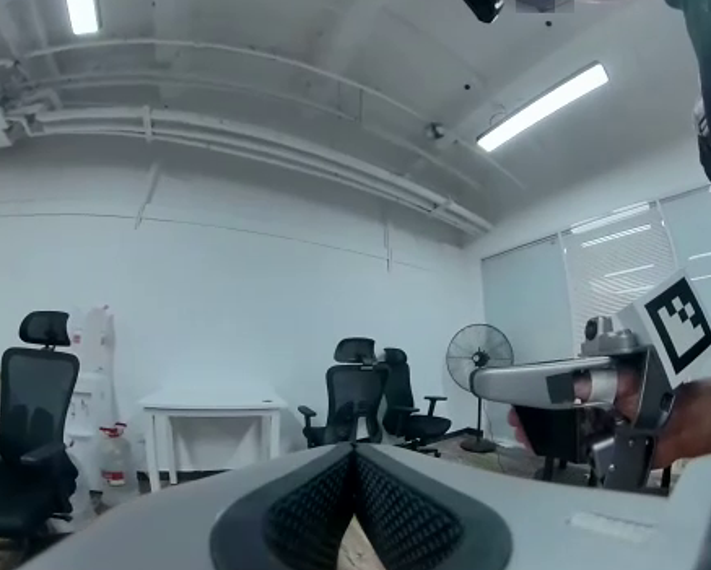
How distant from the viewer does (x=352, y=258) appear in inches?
96.55

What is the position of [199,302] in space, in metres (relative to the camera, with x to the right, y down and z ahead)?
(-1.195, 0.097, 1.696)

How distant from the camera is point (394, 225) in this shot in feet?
9.361

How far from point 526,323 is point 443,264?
122.2cm

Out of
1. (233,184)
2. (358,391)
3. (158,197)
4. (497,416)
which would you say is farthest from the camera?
(497,416)

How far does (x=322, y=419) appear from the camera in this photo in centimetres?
189.2

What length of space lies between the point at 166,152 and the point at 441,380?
12.069ft

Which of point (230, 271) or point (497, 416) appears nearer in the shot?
point (230, 271)

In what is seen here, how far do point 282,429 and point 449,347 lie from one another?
81.03 inches

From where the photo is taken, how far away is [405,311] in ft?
8.530

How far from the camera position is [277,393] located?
5.848 feet

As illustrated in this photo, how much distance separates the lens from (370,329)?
233.5 cm

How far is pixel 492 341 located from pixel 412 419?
1.242 metres

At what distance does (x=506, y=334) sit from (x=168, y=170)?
12.569 feet

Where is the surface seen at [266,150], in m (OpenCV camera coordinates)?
(-0.693, -1.088, 1.830)

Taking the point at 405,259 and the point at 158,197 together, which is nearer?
the point at 158,197

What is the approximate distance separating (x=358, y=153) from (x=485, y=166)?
66.79 inches

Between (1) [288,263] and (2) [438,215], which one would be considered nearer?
(1) [288,263]

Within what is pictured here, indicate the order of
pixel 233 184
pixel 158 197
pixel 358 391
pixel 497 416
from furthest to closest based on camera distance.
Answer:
pixel 497 416 → pixel 233 184 → pixel 158 197 → pixel 358 391

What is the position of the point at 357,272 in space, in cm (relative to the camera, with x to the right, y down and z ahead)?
(1.6, -12.2, 242.9)

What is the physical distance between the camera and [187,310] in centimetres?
164.1

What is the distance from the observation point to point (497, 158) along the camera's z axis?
283.8 cm

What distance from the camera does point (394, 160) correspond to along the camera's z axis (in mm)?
2884
